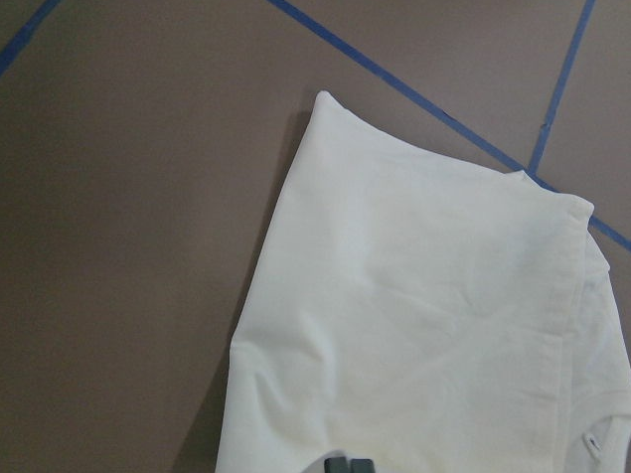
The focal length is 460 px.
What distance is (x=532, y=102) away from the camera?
0.452 m

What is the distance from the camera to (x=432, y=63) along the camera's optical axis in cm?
42.3

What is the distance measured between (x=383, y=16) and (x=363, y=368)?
0.306 metres

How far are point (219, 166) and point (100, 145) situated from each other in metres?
0.082

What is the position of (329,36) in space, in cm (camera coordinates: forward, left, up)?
(39.4, -1.2, 17.1)

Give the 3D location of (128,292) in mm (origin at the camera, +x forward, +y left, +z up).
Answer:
(310, 125, -38)

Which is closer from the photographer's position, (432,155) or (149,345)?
(149,345)

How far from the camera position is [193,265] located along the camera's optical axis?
32.6cm

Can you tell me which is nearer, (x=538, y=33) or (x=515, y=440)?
(x=515, y=440)

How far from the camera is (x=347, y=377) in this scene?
0.343 m

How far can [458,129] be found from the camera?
0.418m

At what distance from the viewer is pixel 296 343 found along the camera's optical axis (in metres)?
0.337

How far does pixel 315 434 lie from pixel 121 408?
0.131m

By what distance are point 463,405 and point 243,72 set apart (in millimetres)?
316

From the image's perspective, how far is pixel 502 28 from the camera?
18.03 inches

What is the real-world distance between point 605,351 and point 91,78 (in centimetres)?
48.3

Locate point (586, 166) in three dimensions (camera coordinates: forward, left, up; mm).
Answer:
(458, -269, 70)

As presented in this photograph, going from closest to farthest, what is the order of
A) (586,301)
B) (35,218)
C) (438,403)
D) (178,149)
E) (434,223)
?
(35,218) → (178,149) → (438,403) → (434,223) → (586,301)

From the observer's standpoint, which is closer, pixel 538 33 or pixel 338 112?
pixel 338 112

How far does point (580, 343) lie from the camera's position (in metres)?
0.411

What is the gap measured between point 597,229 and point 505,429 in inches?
8.47

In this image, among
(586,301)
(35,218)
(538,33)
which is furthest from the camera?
(538,33)

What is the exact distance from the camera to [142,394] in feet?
0.987
